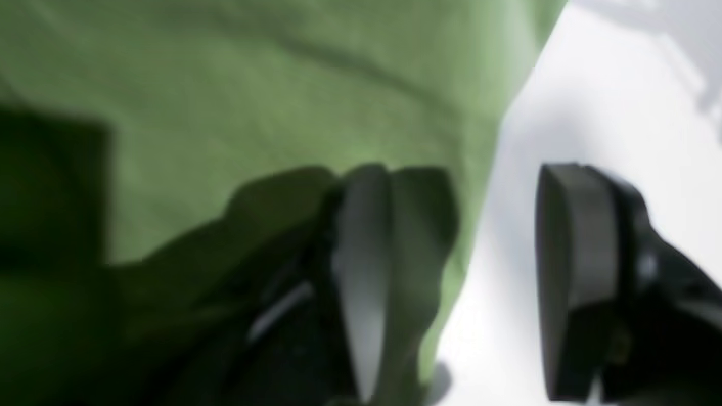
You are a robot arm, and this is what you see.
Guess how far the surface at (283,288) is from the lens.
87 millimetres
Say the depth of the surface at (2,281).
147 millimetres
What depth would a depth sensor at the camera report for the surface at (409,140)?
177 millimetres
Give the 3D distance separating the surface at (422,61) and the surface at (283,288).
114 millimetres
What's the z-distance of the surface at (422,61) from the camera?
180 millimetres
